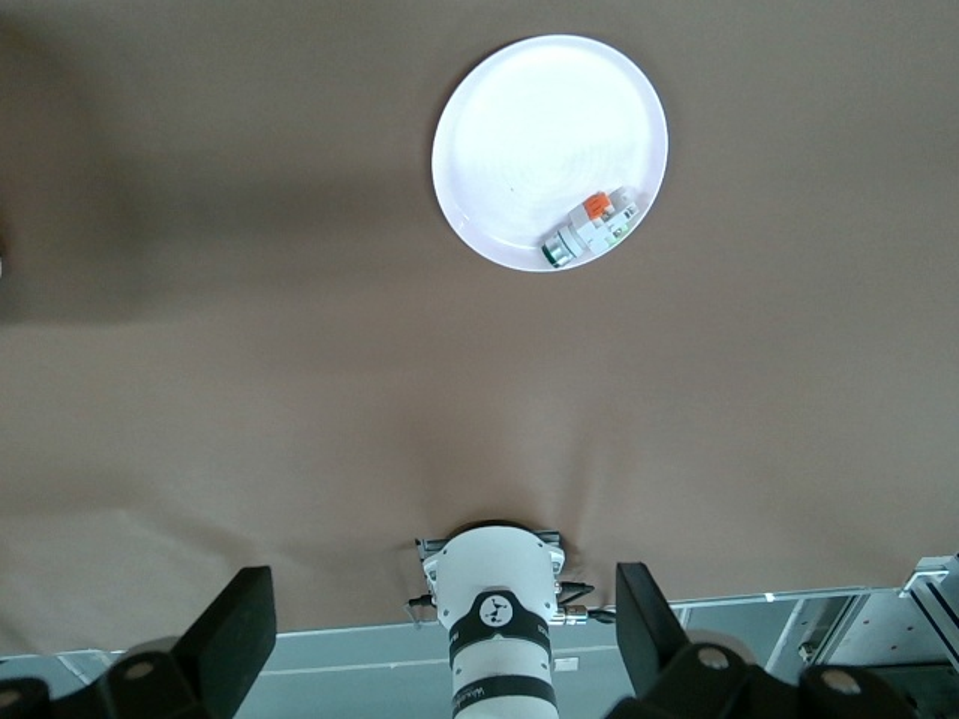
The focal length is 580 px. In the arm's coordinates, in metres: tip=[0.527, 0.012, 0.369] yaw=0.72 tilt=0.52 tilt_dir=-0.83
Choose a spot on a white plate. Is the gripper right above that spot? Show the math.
White plate: at (555, 123)
Where the gripper would land: (456, 160)
Error right in the image ≈ 0.077 m
Error up in the image ≈ 0.026 m
Image right, in the arm's axes = (cos(yaw), sin(yaw)) = (cos(0.72), sin(0.72)) = (0.752, 0.659)
Image up, in the arm's axes = (-sin(yaw), cos(yaw)) = (-0.659, 0.752)
Move = error right × image right + error up × image up = 0.077 × (0.752, 0.659) + 0.026 × (-0.659, 0.752) = (0.041, 0.070) m
Goal = tip + move = (0.527, 0.012) + (0.041, 0.070) = (0.568, 0.082) m
Length of the move = √(0.041² + 0.070²) = 0.081 m
Lined up (within 0.02 m)? 0.081 ≥ 0.02, so no
